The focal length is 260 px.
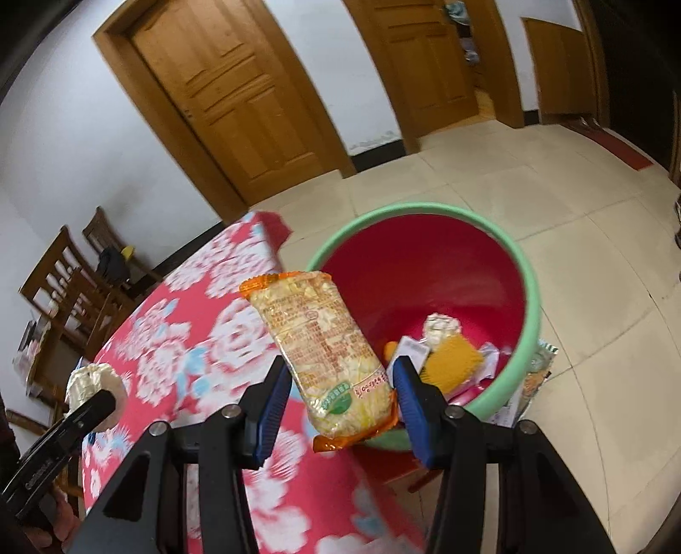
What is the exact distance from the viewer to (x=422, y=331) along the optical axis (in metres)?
0.430

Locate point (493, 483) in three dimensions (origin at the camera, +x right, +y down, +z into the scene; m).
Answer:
(0.358, 0.440, 0.417)

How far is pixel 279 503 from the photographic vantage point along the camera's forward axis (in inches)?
5.05

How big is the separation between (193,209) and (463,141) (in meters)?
1.931

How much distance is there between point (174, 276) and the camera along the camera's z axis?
0.413 metres

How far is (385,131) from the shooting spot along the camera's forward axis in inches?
53.43

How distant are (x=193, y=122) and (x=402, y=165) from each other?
1482 millimetres

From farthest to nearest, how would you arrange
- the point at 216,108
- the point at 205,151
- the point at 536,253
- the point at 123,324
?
the point at 205,151 > the point at 216,108 > the point at 536,253 > the point at 123,324

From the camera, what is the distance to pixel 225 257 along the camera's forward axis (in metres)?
0.355

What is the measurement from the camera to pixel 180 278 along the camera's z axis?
39.5 centimetres

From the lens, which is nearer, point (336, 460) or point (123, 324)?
point (336, 460)

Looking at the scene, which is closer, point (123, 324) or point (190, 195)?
point (123, 324)

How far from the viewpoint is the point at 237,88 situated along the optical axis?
1.197m

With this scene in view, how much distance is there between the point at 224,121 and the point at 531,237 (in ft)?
6.242

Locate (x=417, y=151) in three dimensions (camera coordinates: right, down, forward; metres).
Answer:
(0.493, -0.938, 1.458)

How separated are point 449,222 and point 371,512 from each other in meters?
0.269

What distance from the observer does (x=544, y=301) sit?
2.083 feet

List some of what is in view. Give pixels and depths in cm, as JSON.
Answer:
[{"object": "bin", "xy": [528, 307], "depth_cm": 15.3}, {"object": "snack packet", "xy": [328, 354], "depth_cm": 11.5}]
